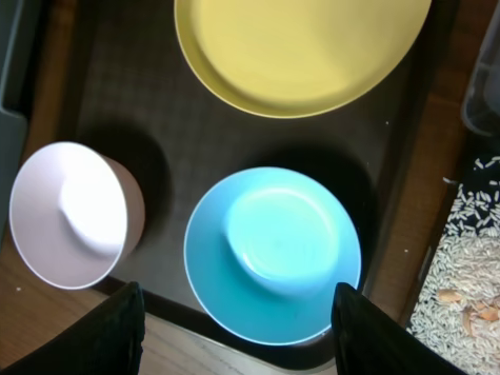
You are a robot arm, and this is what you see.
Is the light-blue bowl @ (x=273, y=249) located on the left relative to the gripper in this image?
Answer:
No
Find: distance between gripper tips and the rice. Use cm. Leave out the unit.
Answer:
21.6
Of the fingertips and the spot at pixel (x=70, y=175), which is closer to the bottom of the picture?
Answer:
The fingertips
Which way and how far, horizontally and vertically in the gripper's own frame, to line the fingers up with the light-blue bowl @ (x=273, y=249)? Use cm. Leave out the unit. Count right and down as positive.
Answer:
3.0, 8.3
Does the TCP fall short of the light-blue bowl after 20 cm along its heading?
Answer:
No
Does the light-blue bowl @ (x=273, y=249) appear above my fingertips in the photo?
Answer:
Yes
